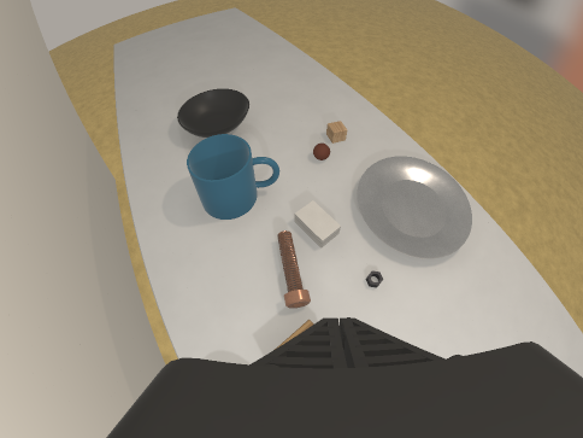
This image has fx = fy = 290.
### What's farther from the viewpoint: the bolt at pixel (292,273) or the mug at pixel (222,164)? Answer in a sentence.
Of the bolt at pixel (292,273) and the mug at pixel (222,164), the one with the larger depth is the mug.

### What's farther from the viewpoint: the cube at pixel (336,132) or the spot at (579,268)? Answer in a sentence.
Of the cube at pixel (336,132) and the spot at (579,268), the one with the larger depth is the spot at (579,268).

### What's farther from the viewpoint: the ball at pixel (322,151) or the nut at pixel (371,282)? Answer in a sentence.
Of the ball at pixel (322,151) and the nut at pixel (371,282), the one with the larger depth is the ball.

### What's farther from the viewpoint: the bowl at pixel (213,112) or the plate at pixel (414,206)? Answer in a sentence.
Of the bowl at pixel (213,112) and the plate at pixel (414,206), the one with the larger depth is the bowl.

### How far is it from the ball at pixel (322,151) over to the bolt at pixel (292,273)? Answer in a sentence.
A straight line from the ball at pixel (322,151) to the bolt at pixel (292,273) would be 21.4 centimetres long.

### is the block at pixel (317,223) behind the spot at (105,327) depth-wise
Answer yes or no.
No.

